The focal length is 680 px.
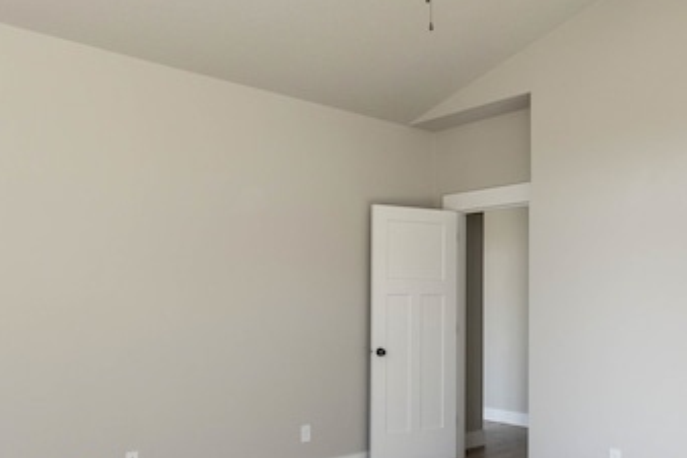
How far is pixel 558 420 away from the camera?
14.0 feet

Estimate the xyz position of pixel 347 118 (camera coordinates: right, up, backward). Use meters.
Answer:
(0.05, 0.84, -5.43)

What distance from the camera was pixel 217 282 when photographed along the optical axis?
15.2ft

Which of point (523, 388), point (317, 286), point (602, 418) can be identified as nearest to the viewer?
point (602, 418)

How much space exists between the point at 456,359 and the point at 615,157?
7.52 ft

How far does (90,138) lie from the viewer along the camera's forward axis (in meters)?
4.24

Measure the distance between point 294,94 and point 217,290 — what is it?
1.52 meters

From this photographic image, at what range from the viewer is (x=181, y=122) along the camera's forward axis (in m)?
4.59

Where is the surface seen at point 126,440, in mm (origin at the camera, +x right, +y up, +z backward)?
(-1299, -1289, -4207)

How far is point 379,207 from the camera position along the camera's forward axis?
5356 mm

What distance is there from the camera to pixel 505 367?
7212 millimetres

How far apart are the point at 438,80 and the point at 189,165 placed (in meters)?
1.85

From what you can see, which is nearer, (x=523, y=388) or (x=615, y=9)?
(x=615, y=9)

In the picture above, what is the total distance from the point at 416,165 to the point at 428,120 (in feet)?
1.45

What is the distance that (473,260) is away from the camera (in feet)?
20.1

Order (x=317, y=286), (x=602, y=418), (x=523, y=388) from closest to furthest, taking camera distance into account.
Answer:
1. (x=602, y=418)
2. (x=317, y=286)
3. (x=523, y=388)

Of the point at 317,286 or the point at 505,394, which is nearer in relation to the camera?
the point at 317,286

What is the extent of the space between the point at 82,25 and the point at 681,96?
3.38m

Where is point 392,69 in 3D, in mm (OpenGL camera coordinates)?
(352, 1087, -4838)

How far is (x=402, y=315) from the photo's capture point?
212 inches

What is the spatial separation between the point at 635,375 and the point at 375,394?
2.05 m

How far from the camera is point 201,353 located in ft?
14.9

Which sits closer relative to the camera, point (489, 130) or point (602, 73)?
point (602, 73)
